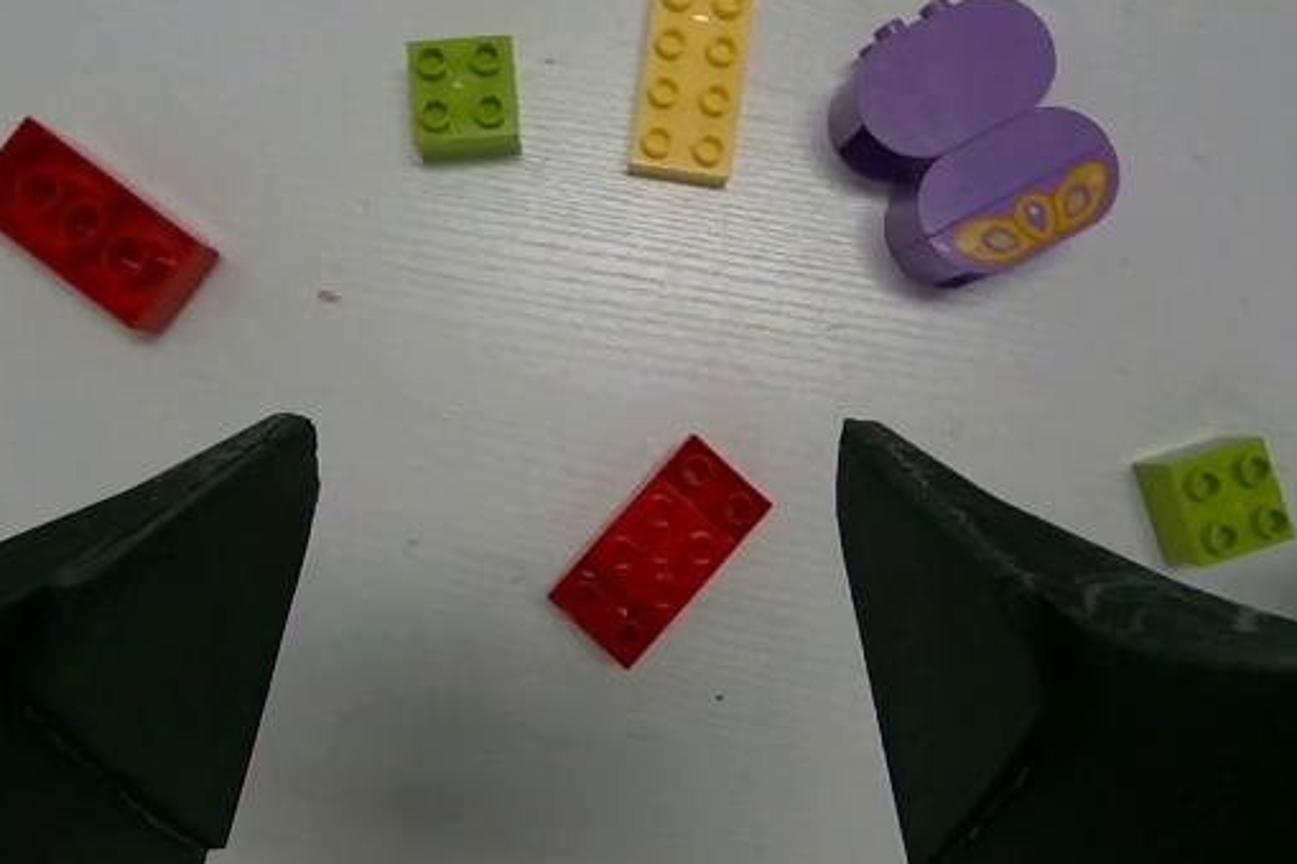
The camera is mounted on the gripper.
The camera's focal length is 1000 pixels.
### Any idea how wide the red brick at (x=661, y=549) is?
About 3.2 cm, judging by the image.

### What's the straight distance from the red brick at (x=661, y=549) over to the long yellow brick at (x=699, y=29)?
16.0 cm or so.

### Give the true size of the red brick at (x=661, y=549) along its longest axis.
Estimated 6.3 cm.

### Determine whether the small green brick at (x=465, y=95) is wider than 7 cm. Answer yes or no.
no

### depth of the small green brick at (x=465, y=95)
29.8 cm or so.

